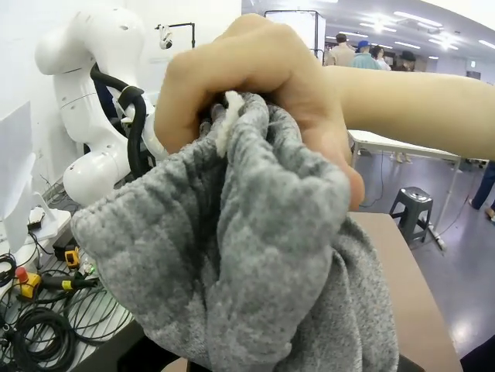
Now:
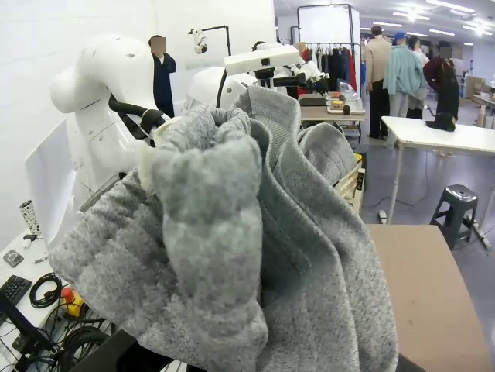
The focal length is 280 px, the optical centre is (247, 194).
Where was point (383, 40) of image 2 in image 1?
[346, 48]
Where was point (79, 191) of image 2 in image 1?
[36, 183]
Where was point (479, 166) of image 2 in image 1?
[436, 172]
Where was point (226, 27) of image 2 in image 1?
[192, 25]
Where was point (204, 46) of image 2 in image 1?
[169, 41]
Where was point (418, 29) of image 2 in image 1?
[383, 40]
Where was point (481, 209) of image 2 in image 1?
[436, 211]
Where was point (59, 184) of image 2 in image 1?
[18, 163]
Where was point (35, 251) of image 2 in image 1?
out of view
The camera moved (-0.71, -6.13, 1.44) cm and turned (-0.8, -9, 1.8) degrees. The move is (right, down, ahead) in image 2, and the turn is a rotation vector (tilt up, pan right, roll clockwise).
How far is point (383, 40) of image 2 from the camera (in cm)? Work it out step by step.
Same point in image 1: (346, 48)
Lens distortion: too large to triangulate
Depth: about 321.9 cm
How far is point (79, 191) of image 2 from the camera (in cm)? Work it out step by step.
Same point in image 1: (36, 183)
Lens distortion: too large to triangulate
Depth: about 266.3 cm
